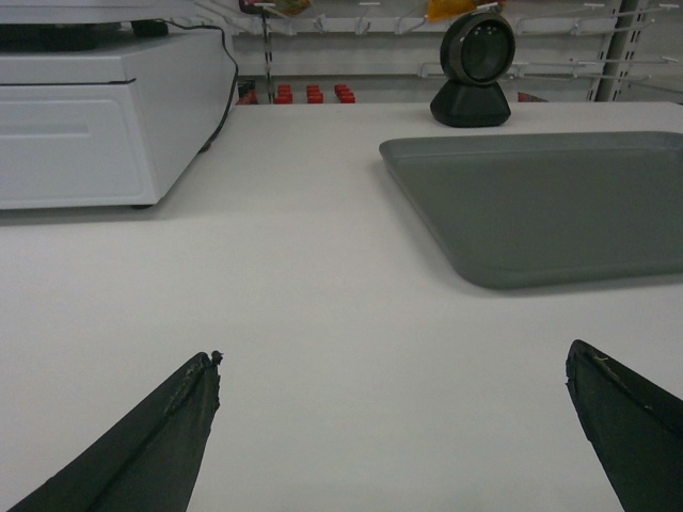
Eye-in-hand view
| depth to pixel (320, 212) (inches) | 13.7 |
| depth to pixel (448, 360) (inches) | 7.9 |
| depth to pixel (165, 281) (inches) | 10.2 |
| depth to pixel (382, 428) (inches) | 6.6 |
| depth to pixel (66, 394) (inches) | 7.2 |
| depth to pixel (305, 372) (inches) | 7.6 |
